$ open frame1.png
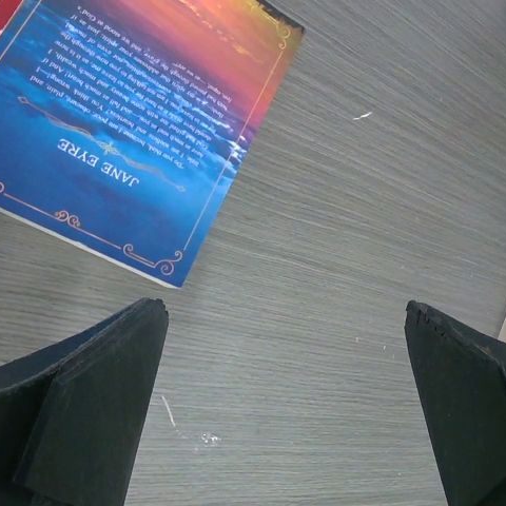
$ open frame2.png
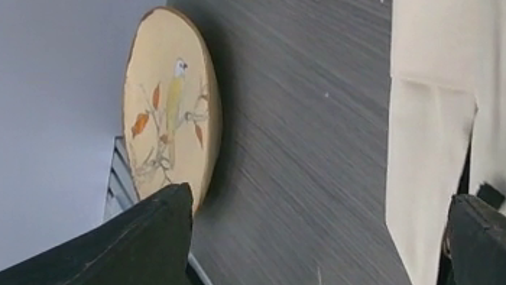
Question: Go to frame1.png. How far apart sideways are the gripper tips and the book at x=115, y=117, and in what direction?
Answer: left 0.100 meters

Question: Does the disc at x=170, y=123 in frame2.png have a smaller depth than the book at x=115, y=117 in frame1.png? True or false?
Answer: false

